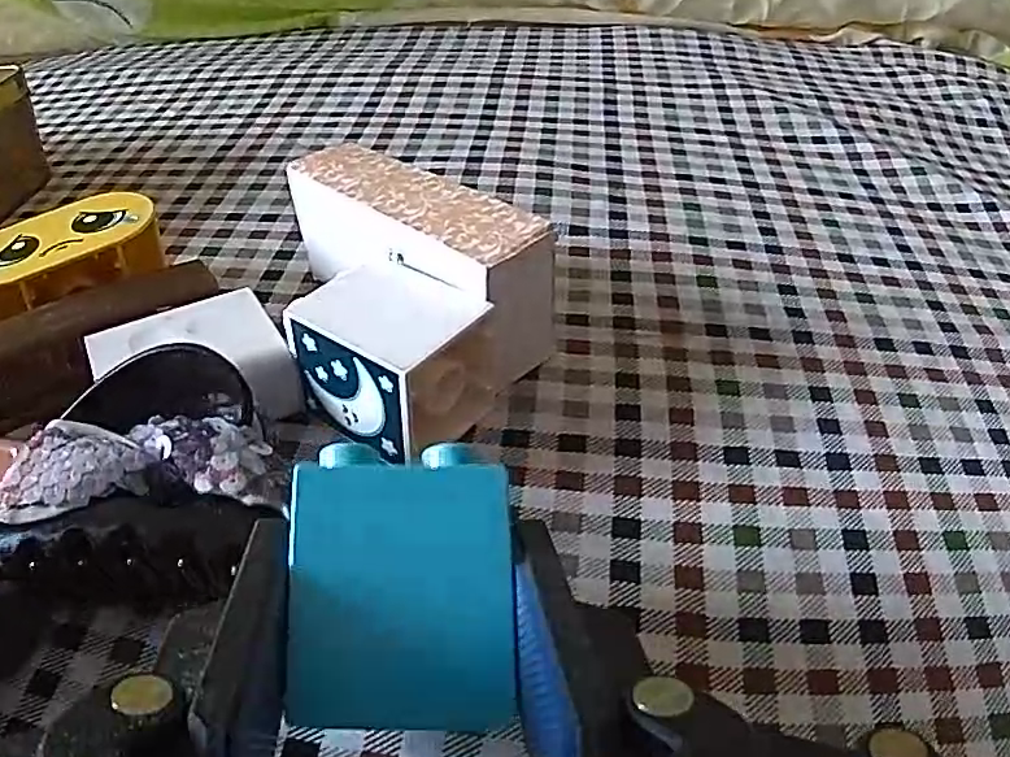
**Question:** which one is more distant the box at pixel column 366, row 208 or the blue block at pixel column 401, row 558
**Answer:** box

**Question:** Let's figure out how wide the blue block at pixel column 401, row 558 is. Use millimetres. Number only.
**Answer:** 30

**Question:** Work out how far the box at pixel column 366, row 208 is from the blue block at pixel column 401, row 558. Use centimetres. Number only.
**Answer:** 11.3

